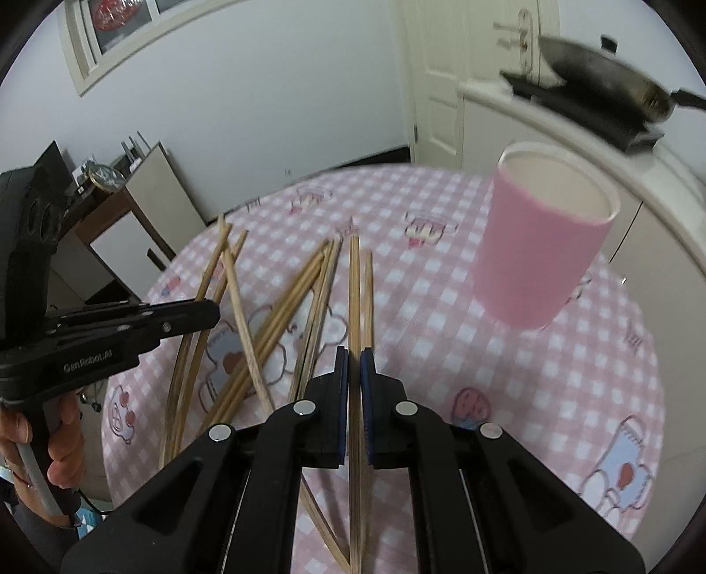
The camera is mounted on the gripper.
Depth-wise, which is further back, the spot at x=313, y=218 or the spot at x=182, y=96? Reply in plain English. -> Probably the spot at x=182, y=96.
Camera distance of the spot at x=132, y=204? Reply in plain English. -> Depth: 681 millimetres.
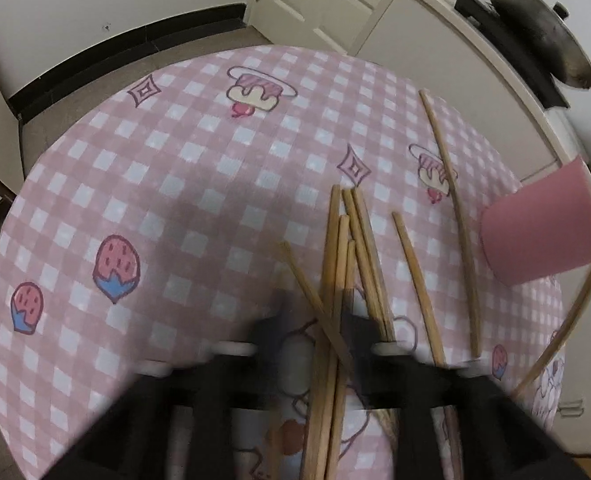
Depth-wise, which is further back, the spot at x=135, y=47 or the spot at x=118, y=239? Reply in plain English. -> Probably the spot at x=135, y=47.
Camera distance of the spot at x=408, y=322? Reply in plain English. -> Depth: 151 millimetres.
